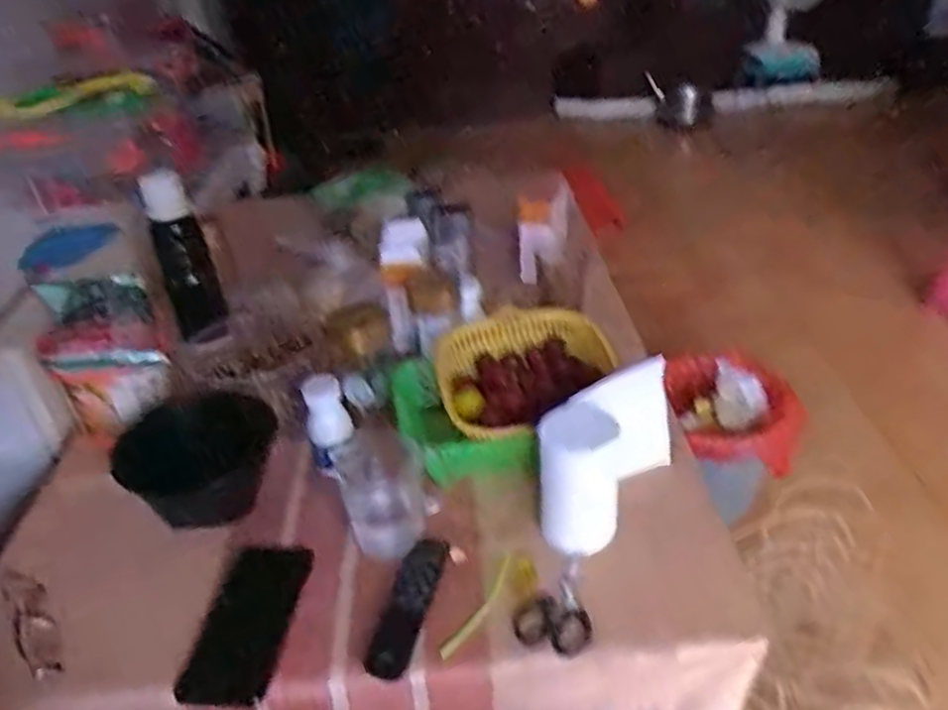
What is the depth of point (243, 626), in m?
0.662
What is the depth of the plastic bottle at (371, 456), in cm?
78.7
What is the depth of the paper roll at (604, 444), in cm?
74.9
